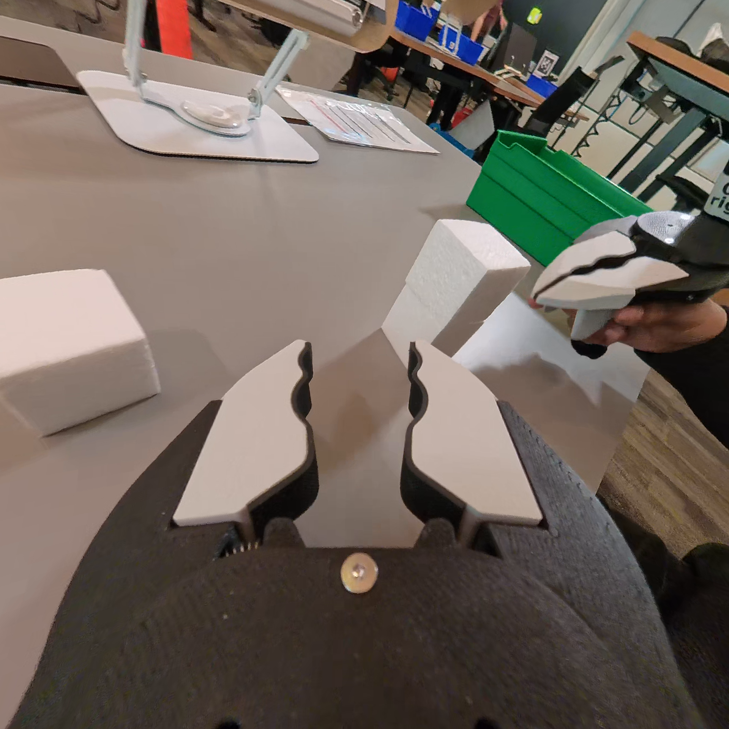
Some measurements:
<question>From the surface at (331, 445), how far is the surface at (724, 601)? I need it in millimetres.</question>
<answer>312 millimetres</answer>
<question>What distance separates the surface at (275, 161) from the camera? I need it in millimetres.</question>
<answer>370 millimetres</answer>
<question>Which of the surface at (724, 601) and the surface at (495, 59) is at the greater distance from the camera?</question>
<answer>the surface at (495, 59)</answer>
<question>Say the depth of the surface at (393, 177). I need it in millimetres.</question>
<answer>473 millimetres</answer>
<question>Tell me how far into the scene the surface at (331, 445) sits, measured from the camera. I need it in millimetres.</question>
<answer>183 millimetres</answer>
<question>The surface at (399, 415) is how far from the camera? I need it in millimetres.</question>
<answer>214 millimetres</answer>
<question>At what distance from the camera does the surface at (454, 51) appear? I need it in millimetres.</question>
<answer>2174 millimetres</answer>
